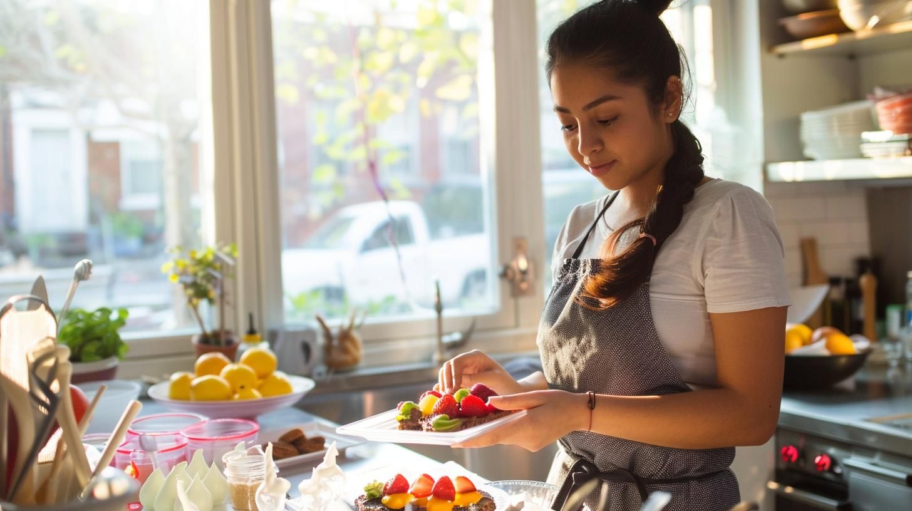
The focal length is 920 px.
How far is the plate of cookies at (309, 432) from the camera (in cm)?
170.3
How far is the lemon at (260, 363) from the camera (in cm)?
213.7
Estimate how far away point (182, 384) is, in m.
2.04
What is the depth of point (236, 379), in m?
2.05
